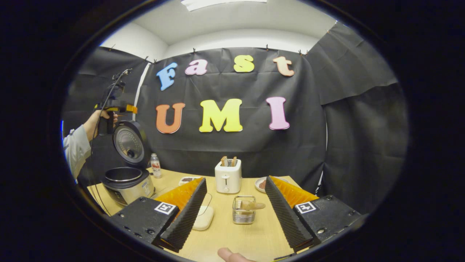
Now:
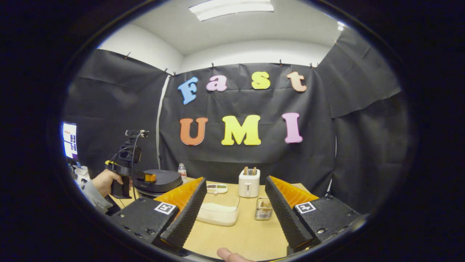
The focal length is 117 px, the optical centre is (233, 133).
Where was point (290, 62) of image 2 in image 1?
[278, 48]
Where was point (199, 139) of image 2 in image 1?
[175, 126]
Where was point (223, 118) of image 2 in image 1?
[202, 103]
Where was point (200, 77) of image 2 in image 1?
[180, 62]
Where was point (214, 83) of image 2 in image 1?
[193, 67]
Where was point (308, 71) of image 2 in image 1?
[297, 57]
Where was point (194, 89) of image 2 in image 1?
[173, 74]
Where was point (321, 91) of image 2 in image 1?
[310, 77]
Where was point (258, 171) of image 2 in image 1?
[238, 161]
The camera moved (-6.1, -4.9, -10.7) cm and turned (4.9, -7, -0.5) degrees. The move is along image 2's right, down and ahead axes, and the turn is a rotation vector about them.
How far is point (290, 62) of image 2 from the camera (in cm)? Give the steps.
Match in image 1: (278, 48)
Lens distortion: too large to triangulate
Depth by eye ≈ 113.9 cm
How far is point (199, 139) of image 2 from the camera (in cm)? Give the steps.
Match in image 1: (175, 126)
Lens distortion: too large to triangulate
Depth by eye ≈ 109.3 cm
